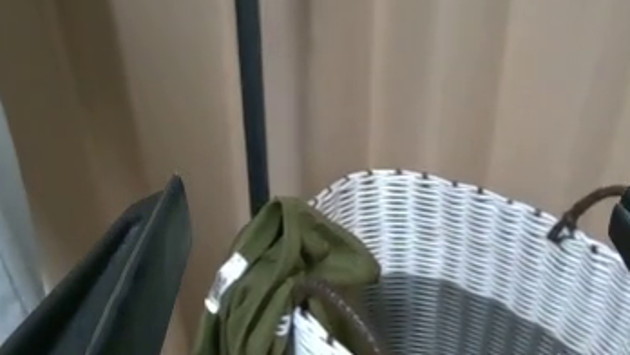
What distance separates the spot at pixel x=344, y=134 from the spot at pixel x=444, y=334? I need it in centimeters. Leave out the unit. 29.7
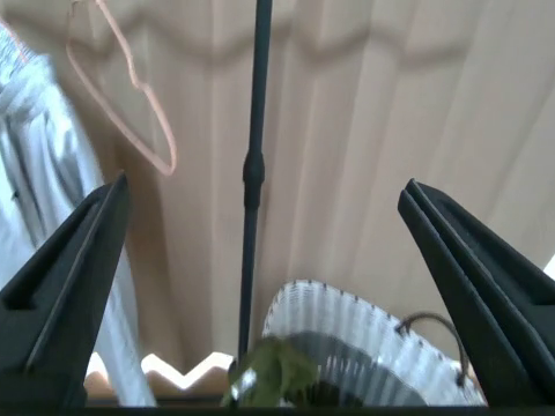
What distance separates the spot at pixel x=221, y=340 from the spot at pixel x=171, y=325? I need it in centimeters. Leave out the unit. 16.9
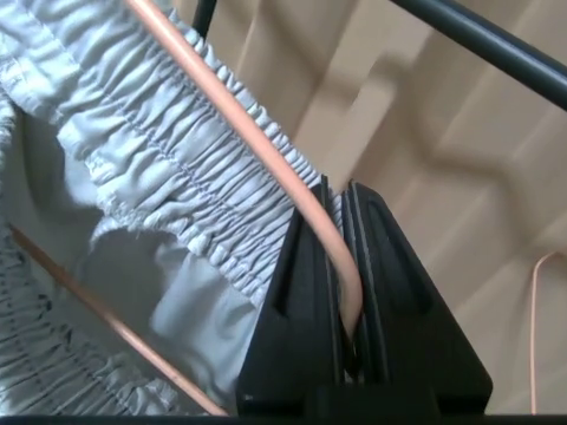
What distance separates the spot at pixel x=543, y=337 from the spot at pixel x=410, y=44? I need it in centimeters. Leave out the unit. 42.5
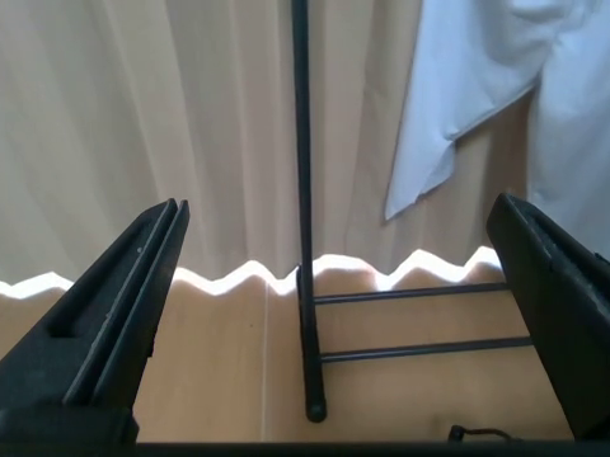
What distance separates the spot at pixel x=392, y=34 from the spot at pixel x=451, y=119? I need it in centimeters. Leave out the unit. 19.3
